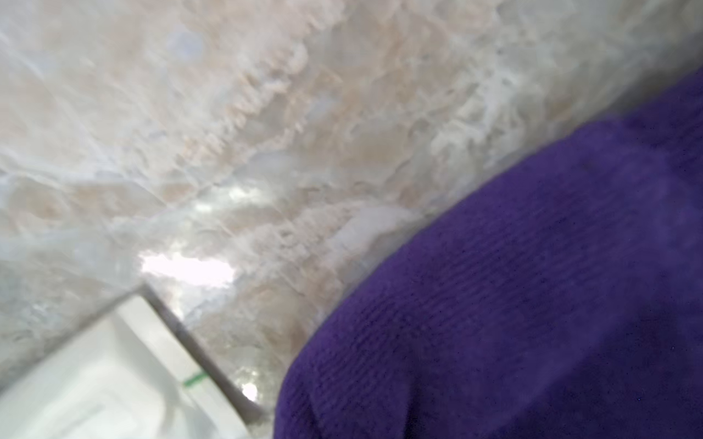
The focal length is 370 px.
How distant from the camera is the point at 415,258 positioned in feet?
0.265

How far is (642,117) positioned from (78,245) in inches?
4.68

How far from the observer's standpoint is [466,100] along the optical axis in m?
0.074

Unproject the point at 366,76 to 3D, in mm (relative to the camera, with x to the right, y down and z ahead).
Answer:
(3, -25, 72)

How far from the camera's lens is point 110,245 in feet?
0.264

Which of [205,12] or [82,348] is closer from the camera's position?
[205,12]

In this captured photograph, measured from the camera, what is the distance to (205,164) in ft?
0.249

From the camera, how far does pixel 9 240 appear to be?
3.11 inches

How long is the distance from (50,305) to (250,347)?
0.047 meters

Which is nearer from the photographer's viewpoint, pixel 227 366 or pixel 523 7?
pixel 523 7

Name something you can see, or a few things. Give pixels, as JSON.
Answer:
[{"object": "bunched purple cloth", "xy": [633, 298]}]

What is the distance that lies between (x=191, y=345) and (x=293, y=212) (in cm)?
4.3

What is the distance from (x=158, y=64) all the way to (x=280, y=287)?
1.89 inches

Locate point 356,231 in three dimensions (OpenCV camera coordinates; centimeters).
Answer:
(0.1, 0.3, 8.2)

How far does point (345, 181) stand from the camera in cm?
7.8

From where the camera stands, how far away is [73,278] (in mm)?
82

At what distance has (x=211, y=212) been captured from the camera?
0.079m
